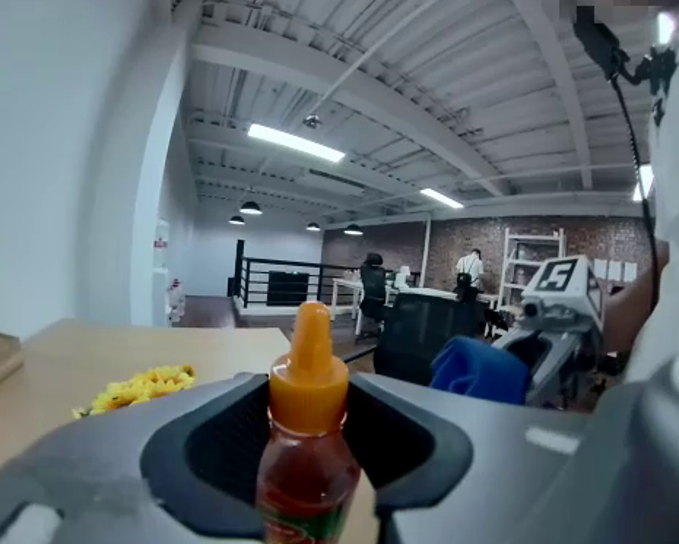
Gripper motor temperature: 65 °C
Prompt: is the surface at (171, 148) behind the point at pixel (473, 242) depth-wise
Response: no

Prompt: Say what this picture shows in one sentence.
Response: A gripper holds a red sauce bottle with an orange cap in a large room with desks and office chairs in the background.

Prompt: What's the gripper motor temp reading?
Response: 65 °C

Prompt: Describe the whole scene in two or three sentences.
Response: A gripper in the foreground has a red bottle with an orange nozzle cap between its jaws, next to a light wood table with yellow flowers on it. Behind it is an open workspace with office chairs, a white shelving unit, a black railing and a person in a white top. The ceiling is white with exposed beams and strip lights, and the far wall is partly brick.

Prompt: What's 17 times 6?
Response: 17 times 6 is 102.

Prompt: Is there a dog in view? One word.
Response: No

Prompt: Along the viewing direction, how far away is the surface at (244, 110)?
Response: 2.32 metres

